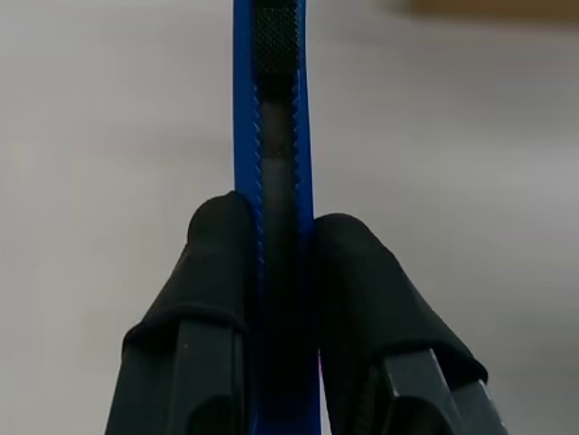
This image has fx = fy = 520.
1. Going by depth from the camera, is the spot at (283,113) the nearer one relative to the spot at (403,306)? Write 1 for yes and 0 for no.
0
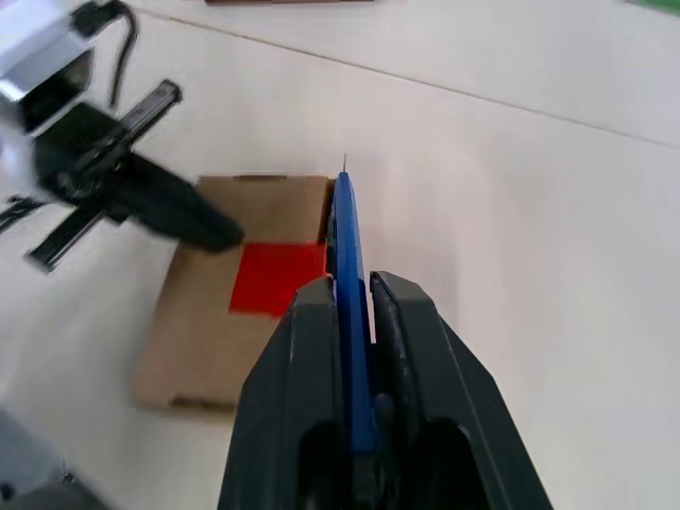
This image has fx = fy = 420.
2. Going by depth from the camera, is the spot at (473,304) the nearer one relative to the spot at (380,292)? Write 1 for yes and 0 for no.
0
